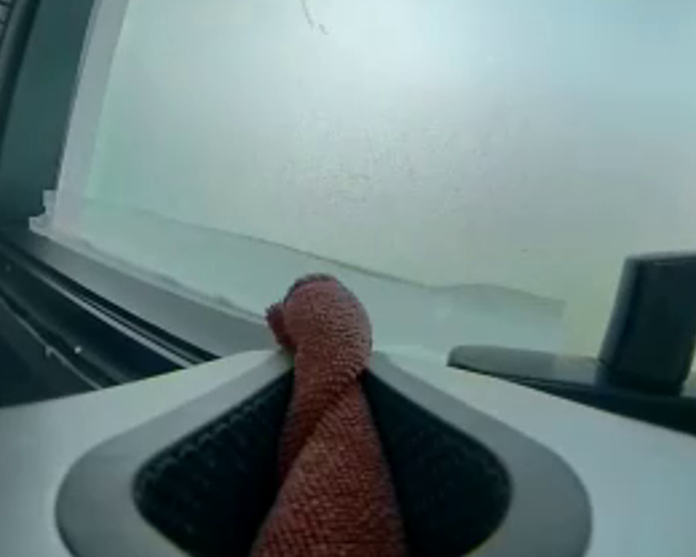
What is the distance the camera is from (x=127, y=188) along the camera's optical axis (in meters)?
0.245

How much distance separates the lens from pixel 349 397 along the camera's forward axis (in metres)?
0.102

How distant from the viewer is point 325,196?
0.599ft

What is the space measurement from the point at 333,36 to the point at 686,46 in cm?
15.8

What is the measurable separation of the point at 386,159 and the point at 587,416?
0.125 m

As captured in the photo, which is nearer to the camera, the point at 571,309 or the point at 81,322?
the point at 571,309

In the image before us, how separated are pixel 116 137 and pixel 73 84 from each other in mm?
87

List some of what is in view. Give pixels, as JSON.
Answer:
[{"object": "black window handle", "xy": [659, 317]}]

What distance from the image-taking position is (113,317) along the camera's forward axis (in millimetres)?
170

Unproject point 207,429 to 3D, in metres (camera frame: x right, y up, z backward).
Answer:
(-0.025, -0.029, -0.074)

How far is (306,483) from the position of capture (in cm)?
9.3

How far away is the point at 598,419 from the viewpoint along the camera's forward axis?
76 millimetres

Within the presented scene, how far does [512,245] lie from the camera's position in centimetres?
15.1

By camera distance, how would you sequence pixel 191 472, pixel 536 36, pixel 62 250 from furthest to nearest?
1. pixel 62 250
2. pixel 536 36
3. pixel 191 472

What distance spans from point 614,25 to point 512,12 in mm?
43

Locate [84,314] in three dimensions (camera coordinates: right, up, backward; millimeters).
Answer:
(-118, -22, -169)

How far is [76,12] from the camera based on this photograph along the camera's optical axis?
9.51 inches

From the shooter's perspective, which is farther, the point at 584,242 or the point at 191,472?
the point at 584,242
